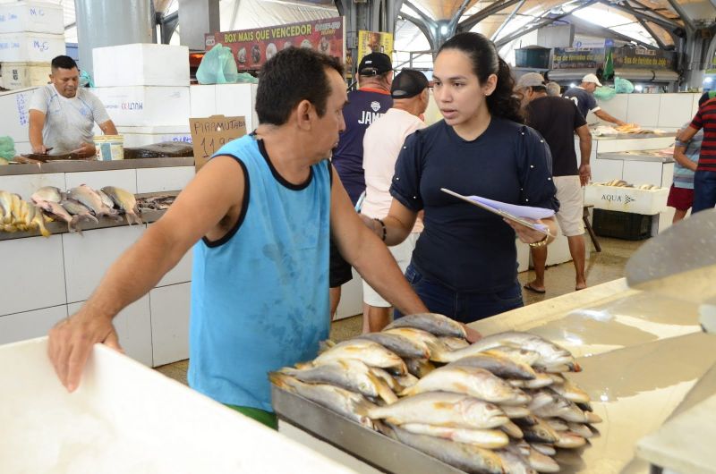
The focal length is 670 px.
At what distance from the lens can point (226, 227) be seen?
1.81 m

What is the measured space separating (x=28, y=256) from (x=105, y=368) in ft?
9.76

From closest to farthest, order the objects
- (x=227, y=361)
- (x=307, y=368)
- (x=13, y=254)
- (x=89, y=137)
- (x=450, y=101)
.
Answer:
(x=307, y=368), (x=227, y=361), (x=450, y=101), (x=13, y=254), (x=89, y=137)

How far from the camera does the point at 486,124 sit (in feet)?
8.36

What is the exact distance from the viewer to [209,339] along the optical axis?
6.29 ft

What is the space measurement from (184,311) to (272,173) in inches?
114

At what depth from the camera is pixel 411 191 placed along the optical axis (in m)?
2.73

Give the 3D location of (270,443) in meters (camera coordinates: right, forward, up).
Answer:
(-0.12, 0.93, -0.29)

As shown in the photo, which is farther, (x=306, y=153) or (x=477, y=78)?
(x=477, y=78)

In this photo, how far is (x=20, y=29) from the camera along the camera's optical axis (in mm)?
7922

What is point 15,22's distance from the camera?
7.91 m

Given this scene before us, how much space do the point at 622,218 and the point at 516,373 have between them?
7839 millimetres

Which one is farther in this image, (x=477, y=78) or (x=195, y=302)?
(x=477, y=78)

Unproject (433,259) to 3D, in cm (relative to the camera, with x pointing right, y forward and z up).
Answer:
(30, 263, -9)

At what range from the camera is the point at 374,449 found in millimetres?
1306

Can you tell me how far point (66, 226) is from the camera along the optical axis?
397 centimetres

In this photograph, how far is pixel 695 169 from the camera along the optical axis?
7.08 m

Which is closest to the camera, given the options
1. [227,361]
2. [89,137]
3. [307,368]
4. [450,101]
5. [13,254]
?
[307,368]

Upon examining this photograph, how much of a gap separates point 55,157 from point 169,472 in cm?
455

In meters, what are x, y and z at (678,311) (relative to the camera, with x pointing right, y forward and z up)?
(1.14, 2.38, -0.27)

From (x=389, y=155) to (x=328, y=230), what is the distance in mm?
2252

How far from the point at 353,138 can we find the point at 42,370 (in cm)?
369

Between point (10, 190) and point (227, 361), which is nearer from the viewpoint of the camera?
point (227, 361)
